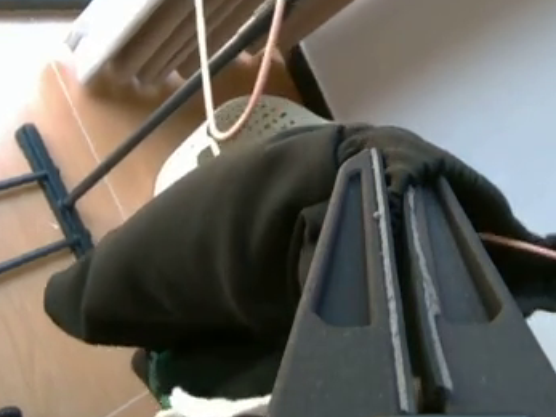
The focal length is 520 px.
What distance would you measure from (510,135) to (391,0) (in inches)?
22.47

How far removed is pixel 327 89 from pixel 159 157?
67.8 centimetres

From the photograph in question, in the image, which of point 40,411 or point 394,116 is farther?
point 394,116

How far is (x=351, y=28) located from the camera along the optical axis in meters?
1.711

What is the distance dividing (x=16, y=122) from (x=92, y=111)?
0.178 m

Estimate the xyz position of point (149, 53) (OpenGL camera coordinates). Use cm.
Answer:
(-31.8, 39.1, -134.8)

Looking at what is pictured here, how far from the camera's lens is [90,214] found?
4.243ft

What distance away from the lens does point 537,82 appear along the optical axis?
4.434 ft

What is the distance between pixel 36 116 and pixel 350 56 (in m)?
0.972

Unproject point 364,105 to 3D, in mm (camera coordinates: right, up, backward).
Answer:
(294, 352, -1738)

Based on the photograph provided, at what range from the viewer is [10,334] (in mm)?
1089

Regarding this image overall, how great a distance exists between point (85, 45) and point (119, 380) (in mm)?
795

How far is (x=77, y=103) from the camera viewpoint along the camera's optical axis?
1.342m

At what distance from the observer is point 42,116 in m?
1.278

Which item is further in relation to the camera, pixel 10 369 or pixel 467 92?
pixel 467 92

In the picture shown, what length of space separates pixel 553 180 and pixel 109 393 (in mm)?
1235

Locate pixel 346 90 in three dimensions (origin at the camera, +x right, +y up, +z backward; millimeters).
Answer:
(238, 408, -1770)

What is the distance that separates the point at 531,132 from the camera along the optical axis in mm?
1387

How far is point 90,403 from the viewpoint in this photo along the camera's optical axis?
1133mm

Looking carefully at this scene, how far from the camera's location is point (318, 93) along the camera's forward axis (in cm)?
183.3
